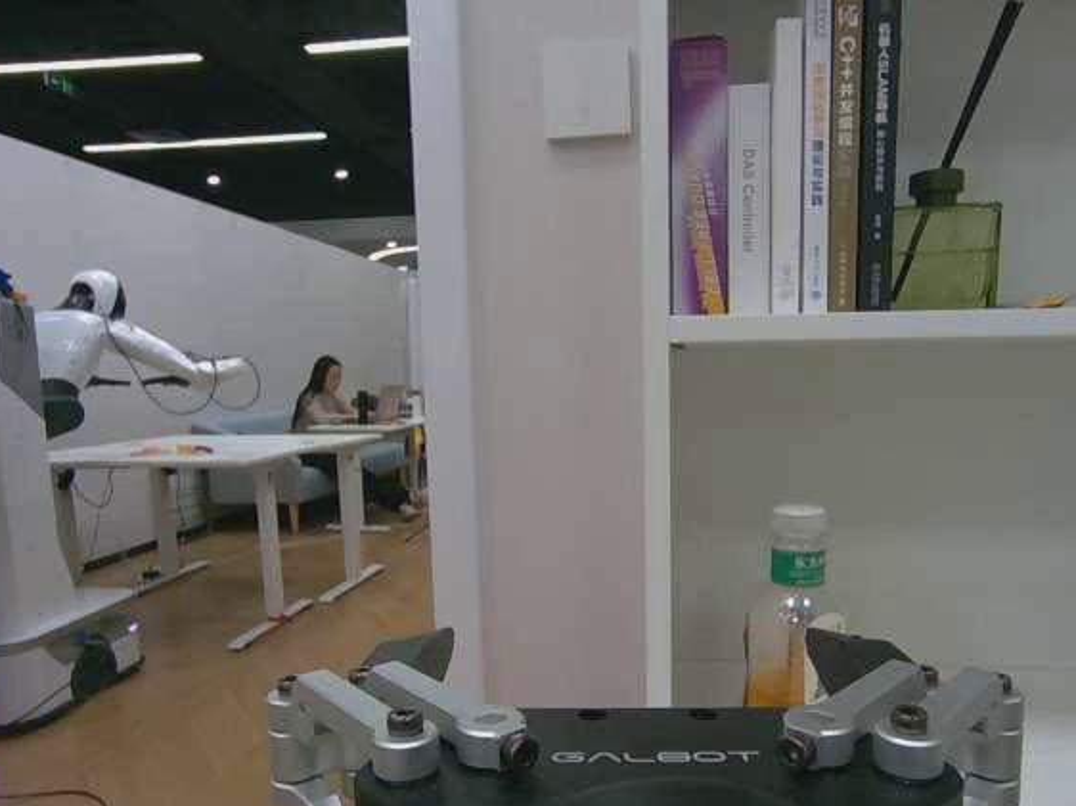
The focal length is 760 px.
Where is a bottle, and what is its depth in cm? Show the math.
Pixel: (795, 602)
Edge pixels: (757, 603), (835, 611)
Size in the image = √((835 − 757)² + (611 − 603)²) = 78 px
Real size ≈ 5.8 cm
Depth = focal length × real size ÷ size in the image = 760 × 5.8 ÷ 78 = 56.5 cm
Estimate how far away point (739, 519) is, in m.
0.775
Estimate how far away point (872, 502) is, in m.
0.756
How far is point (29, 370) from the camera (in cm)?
229.3
